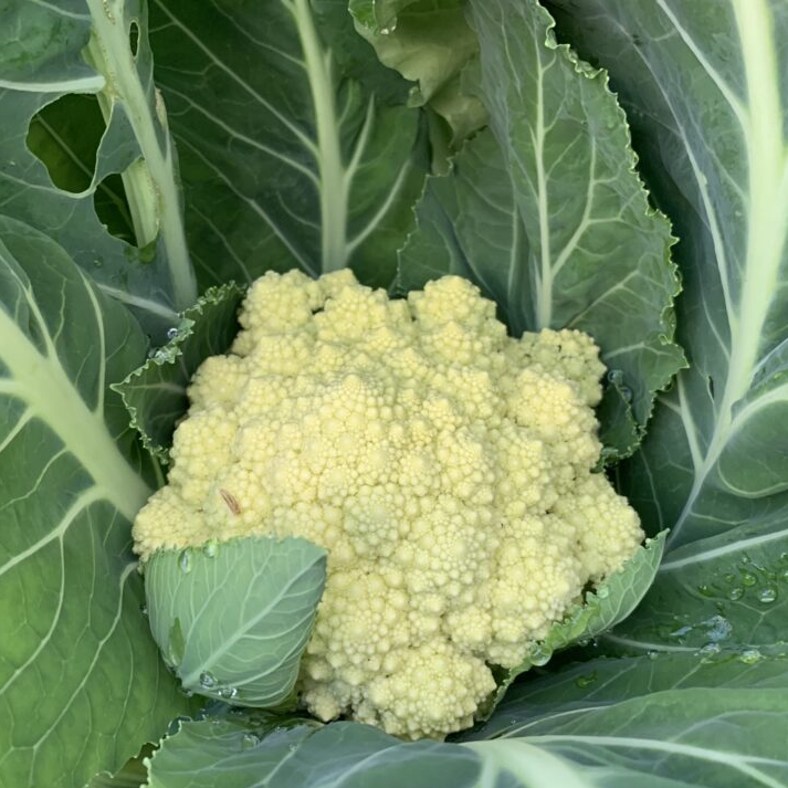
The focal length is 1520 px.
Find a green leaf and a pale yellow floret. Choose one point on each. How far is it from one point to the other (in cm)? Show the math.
Green leaf: pixel (590, 613), depth ~ 42.2 cm
Pale yellow floret: pixel (402, 484), depth ~ 44.6 cm
Offset in the image plane ~ 6.3 cm
Depth offset = 44.6 - 42.2 = 2.4 cm
Total distance = sqrt(offset in the image plane**2 + depth offset**2) = sqrt(6.3**2 + 2.4**2) = 6.7 cm
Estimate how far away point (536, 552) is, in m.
0.454
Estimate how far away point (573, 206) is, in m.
0.472
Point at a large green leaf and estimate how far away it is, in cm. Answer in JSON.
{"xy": [237, 615], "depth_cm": 39.6}
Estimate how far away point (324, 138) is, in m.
0.530
